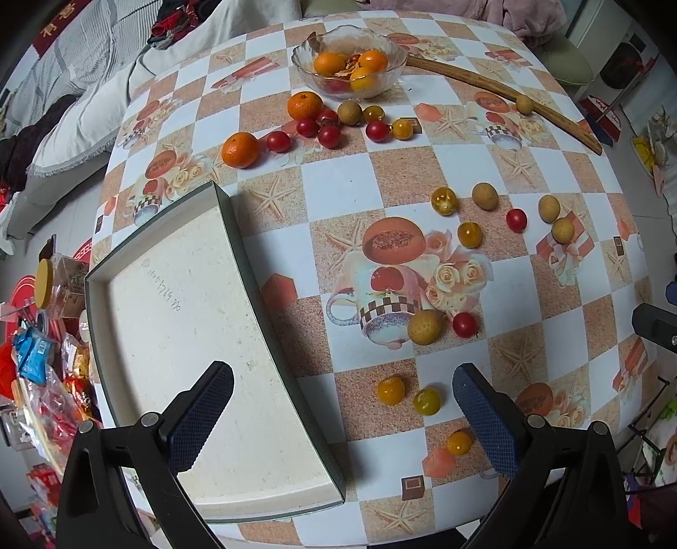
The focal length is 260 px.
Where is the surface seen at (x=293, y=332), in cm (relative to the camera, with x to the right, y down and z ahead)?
(-3.6, 4.6, 20.7)

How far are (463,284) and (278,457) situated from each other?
0.216 metres

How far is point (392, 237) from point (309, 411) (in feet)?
0.515

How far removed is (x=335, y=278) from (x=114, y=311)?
0.260 m

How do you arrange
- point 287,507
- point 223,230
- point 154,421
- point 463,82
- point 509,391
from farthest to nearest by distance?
point 463,82 → point 223,230 → point 509,391 → point 287,507 → point 154,421

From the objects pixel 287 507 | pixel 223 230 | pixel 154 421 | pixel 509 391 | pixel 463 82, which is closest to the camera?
pixel 154 421

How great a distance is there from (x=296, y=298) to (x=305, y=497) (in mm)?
175

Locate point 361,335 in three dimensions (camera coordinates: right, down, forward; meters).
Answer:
(0.018, 0.048, 0.202)

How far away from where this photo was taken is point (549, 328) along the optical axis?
0.186 metres

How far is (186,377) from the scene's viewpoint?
0.200 metres

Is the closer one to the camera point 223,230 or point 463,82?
point 223,230

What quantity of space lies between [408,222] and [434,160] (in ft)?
0.244

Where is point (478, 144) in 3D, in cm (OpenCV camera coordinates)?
(14.8, -14.0, 22.8)

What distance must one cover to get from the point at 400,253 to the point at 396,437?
15.3 centimetres

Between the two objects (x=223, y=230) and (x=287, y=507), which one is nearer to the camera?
(x=287, y=507)

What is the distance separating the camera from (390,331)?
7.91 inches

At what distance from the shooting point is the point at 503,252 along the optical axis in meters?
0.204

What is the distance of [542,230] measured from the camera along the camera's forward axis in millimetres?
205

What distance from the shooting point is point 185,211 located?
0.220 metres

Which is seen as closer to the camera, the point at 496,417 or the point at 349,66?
the point at 496,417

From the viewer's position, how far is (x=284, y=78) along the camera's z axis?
0.269 meters

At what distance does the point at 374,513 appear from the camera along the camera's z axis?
0.532 ft

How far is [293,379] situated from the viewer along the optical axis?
0.629 feet
